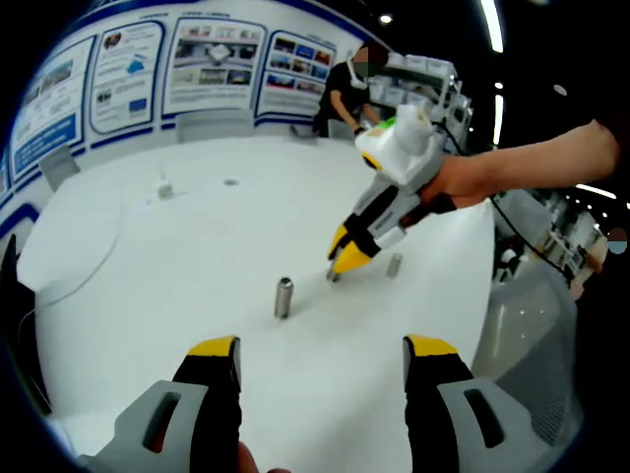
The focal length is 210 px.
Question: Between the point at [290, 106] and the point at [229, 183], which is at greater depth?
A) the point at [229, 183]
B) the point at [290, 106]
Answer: B

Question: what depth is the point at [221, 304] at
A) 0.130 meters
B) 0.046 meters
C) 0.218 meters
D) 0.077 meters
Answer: C

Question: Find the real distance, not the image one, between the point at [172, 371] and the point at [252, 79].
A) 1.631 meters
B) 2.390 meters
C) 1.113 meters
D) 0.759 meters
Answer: B

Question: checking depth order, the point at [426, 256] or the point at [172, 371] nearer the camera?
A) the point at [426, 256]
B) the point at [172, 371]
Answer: B

